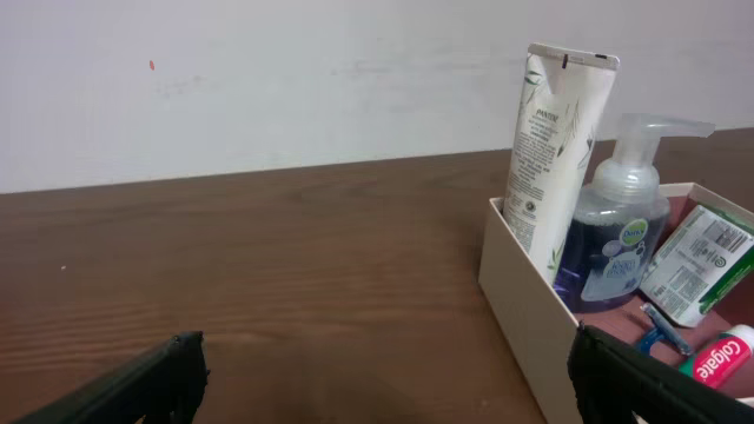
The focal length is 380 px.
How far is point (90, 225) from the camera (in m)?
0.479
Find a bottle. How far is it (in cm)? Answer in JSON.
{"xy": [621, 212], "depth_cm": 27.6}
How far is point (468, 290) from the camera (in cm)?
36.0
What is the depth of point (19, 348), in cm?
31.6
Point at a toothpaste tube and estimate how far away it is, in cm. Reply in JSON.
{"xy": [723, 355], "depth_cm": 26.4}
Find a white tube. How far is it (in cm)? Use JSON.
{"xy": [569, 77], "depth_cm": 23.3}
